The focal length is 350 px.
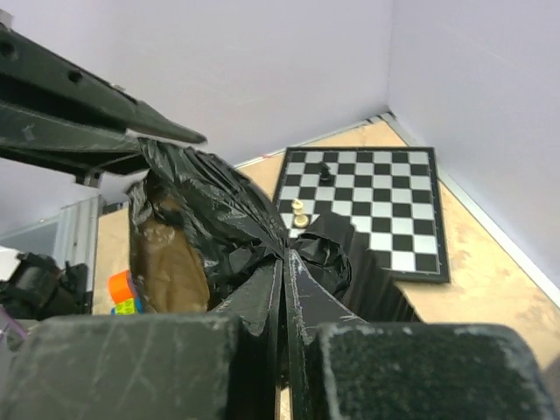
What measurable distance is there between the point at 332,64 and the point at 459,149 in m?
0.324

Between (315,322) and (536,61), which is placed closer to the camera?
(315,322)

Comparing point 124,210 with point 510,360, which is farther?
point 124,210

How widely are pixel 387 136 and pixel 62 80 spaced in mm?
701

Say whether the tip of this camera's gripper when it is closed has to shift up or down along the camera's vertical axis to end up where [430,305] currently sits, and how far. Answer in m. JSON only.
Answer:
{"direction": "down", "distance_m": 0.120}

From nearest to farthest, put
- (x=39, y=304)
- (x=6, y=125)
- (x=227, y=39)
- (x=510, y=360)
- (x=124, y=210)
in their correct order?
1. (x=510, y=360)
2. (x=6, y=125)
3. (x=39, y=304)
4. (x=227, y=39)
5. (x=124, y=210)

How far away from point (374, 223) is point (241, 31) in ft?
1.433

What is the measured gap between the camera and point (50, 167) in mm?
224

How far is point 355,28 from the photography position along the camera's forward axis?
27.98 inches

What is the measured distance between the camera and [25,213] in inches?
30.75

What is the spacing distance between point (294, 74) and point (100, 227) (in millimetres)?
539

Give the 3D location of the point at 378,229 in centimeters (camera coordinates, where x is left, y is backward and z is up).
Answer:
(-16.0, -60.3, -2.5)

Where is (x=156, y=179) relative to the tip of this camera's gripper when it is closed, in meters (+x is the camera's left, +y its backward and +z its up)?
(0.070, -0.039, 0.037)

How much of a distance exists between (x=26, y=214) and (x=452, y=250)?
905mm

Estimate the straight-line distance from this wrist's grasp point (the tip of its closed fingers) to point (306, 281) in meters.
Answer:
0.046

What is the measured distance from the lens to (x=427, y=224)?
0.594m

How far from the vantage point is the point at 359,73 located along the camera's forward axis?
789 millimetres

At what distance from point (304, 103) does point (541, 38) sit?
46.6 centimetres

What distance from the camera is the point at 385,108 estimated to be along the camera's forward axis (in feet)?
2.869

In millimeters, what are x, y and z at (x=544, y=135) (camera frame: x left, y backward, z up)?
(-356, -470, 111)

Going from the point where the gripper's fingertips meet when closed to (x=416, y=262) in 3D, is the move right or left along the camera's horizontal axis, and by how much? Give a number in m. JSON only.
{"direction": "right", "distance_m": 0.210}

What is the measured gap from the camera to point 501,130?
53.9cm

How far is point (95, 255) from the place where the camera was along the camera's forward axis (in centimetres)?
69.7

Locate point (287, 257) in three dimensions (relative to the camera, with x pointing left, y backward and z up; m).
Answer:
(0.000, -0.132, -0.016)

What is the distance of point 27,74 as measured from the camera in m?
0.184

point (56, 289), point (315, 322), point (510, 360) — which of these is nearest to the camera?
point (510, 360)

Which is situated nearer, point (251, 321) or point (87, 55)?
point (251, 321)
